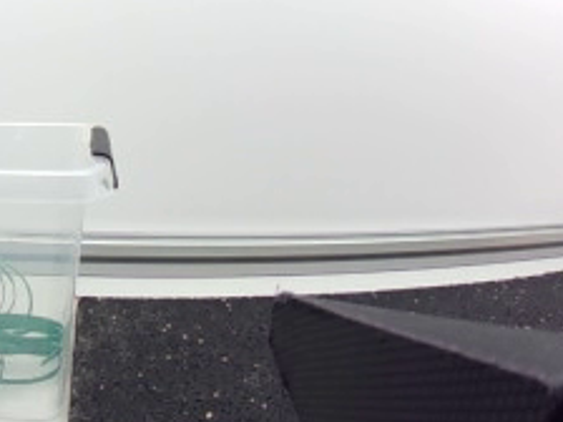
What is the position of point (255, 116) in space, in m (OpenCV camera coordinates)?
(-0.029, -0.106, 0.641)

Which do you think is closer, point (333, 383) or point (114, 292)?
point (333, 383)

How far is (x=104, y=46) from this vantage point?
56.5 centimetres

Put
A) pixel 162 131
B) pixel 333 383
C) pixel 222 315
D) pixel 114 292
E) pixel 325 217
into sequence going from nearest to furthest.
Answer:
pixel 333 383, pixel 222 315, pixel 114 292, pixel 162 131, pixel 325 217

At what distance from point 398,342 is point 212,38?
564 mm

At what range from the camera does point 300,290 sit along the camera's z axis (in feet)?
2.000

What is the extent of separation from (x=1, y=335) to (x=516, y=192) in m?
0.724

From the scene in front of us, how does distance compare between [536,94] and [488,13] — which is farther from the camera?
[536,94]

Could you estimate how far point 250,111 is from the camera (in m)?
0.638

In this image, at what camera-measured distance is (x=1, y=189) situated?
26.6 centimetres

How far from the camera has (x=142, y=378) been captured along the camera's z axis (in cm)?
38.9

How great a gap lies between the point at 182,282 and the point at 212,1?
1.002ft

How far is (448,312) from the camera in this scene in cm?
56.1

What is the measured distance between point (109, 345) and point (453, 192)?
51.5 cm

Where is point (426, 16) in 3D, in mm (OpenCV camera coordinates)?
(194, -232, 677)

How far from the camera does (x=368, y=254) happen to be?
2.276 ft

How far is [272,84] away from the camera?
637 mm

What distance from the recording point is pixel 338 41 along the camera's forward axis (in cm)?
64.8

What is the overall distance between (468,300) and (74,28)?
1.682 feet

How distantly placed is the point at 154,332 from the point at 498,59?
576 mm

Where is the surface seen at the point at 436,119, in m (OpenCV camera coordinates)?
(0.206, -0.111, 0.720)

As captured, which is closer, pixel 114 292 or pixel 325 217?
pixel 114 292

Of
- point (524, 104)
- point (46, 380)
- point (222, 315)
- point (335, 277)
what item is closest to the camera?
point (46, 380)
